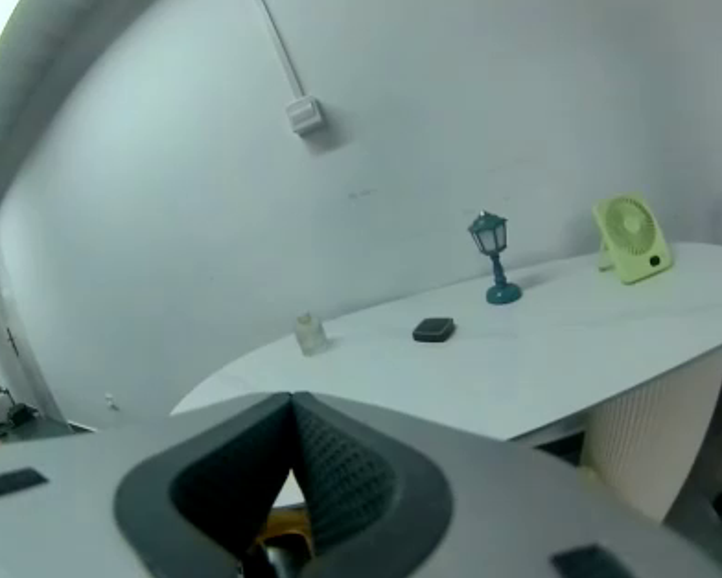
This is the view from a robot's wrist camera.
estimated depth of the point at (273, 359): 675mm
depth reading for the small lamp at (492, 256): 606mm
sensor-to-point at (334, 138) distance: 731mm
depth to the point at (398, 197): 766mm
